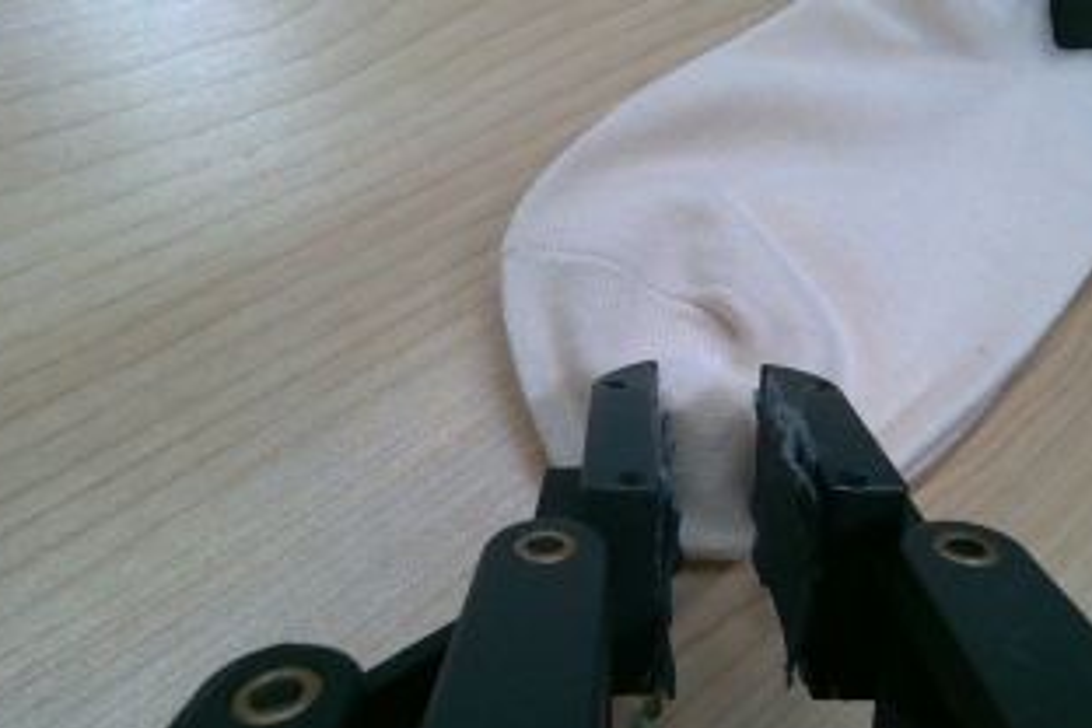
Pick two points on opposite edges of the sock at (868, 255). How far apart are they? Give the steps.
Actual size ≈ 8.2 cm
Edge pixels: (672, 71), (1004, 382)
Size in pixels = √((1004 - 672)² + (382 - 71)²) = 455 px
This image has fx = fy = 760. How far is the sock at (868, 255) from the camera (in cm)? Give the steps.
Distance from the camera = focal length × actual size / size in pixels = 760 × 8.2 / 455 = 13.7 cm
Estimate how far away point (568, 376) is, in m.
0.101
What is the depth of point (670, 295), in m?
0.111
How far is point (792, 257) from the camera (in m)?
0.127
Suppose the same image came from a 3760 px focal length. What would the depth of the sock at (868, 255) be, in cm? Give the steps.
Distance from the camera = focal length × actual size / size in pixels = 3760 × 8.2 / 455 = 67.8 cm
